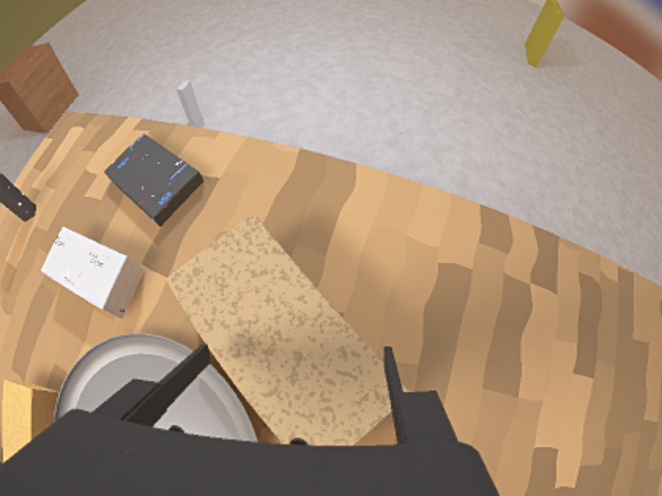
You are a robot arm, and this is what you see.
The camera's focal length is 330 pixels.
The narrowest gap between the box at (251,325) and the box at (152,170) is 81 mm.
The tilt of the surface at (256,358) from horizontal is 0 degrees.
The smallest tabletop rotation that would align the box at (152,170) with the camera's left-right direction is 36 degrees.
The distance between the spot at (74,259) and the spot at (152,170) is 106 mm.
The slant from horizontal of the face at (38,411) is 88 degrees.
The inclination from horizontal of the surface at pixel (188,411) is 0 degrees.
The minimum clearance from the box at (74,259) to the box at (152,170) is 40 mm.
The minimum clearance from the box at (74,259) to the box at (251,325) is 59 mm.
